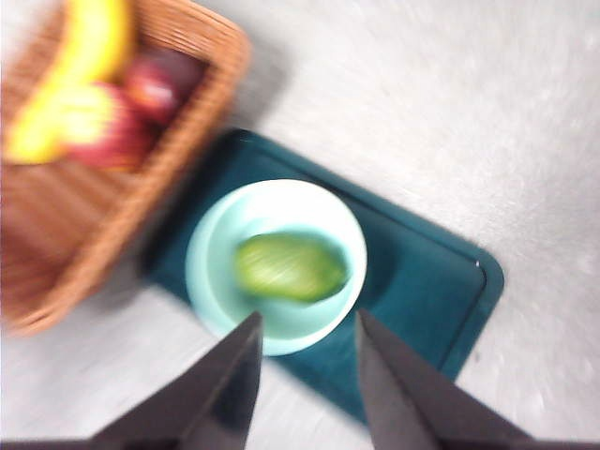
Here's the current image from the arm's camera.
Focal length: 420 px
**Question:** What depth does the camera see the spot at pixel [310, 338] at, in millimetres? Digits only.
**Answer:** 276

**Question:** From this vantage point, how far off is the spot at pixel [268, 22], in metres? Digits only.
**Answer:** 0.40

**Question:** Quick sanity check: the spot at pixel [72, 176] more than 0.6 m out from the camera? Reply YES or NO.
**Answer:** NO

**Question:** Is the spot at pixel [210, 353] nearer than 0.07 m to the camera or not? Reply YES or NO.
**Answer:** NO

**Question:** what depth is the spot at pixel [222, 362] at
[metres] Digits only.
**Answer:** 0.09

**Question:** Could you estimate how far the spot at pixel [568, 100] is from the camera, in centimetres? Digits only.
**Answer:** 34

